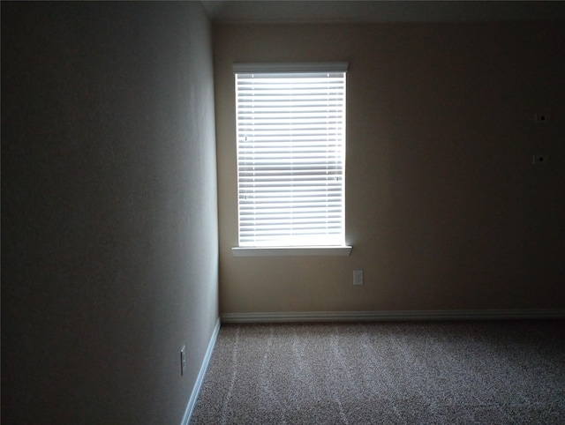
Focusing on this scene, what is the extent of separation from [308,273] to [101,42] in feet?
9.04

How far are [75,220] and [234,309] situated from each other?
2.78 metres

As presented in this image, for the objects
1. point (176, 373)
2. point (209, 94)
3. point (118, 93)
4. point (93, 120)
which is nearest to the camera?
point (93, 120)

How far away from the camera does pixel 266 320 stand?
145 inches

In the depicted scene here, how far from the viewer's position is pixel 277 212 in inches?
144

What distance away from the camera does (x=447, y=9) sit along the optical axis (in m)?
3.32

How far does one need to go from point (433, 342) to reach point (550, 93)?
7.34ft

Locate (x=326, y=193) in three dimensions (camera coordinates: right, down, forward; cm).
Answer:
(36, -16, 363)

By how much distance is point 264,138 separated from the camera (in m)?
3.59

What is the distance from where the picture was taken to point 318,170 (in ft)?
11.8

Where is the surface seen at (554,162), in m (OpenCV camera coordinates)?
(2.25, -0.41, 3.61)

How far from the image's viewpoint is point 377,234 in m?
3.64

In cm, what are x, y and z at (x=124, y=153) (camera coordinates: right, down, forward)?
(-50, -19, 139)

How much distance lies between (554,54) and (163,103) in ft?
10.8

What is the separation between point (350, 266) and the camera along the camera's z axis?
3.67 metres

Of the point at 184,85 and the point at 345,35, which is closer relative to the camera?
the point at 184,85

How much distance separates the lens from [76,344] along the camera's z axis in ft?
3.34

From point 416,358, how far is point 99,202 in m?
2.51

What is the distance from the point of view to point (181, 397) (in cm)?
216

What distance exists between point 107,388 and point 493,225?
333cm

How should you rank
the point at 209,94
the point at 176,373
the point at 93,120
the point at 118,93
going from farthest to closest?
the point at 209,94 > the point at 176,373 > the point at 118,93 > the point at 93,120

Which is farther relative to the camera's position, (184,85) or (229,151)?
(229,151)

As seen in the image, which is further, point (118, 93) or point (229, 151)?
point (229, 151)
